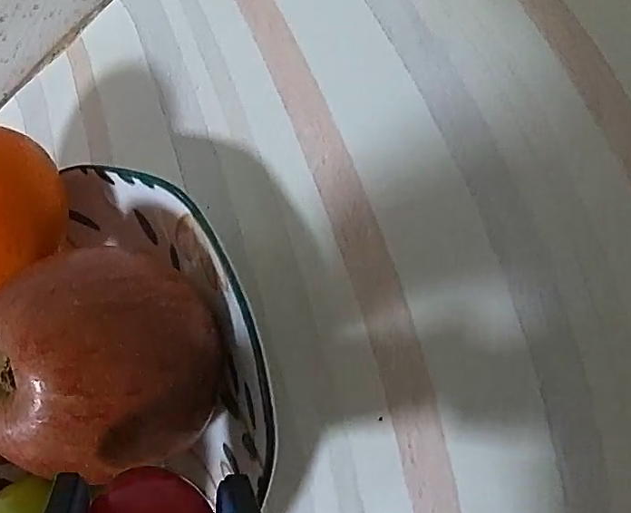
Operator: Which is closer to the camera if you compare the spot at [445, 213] and the spot at [4, 293]? Format: JSON
Robot: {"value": "spot at [4, 293]"}
Operator: how far is it the spot at [4, 293] to the spot at [218, 72]
Use m. Format: JSON
Robot: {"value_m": 0.108}
Operator: What's the z-distance of the spot at [601, 321] from the camera in m? Format: JSON
Robot: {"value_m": 0.124}
Operator: From the spot at [310, 459], how far is the spot at [361, 380] in m? Format: JSON
Robot: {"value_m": 0.027}
Operator: Depth estimate for the spot at [310, 459], please. Use m. Format: JSON
Robot: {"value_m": 0.150}
